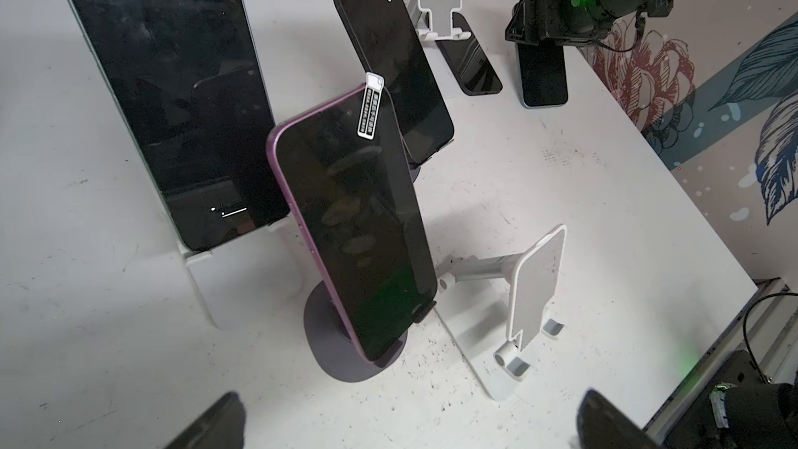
By how much should the gripper move forward to bring its tips level with the round dark stand located at (330, 351) in m?
0.131 m
Which direction, left or right, aligns the end effector with the round dark stand located at (330, 351)?
left
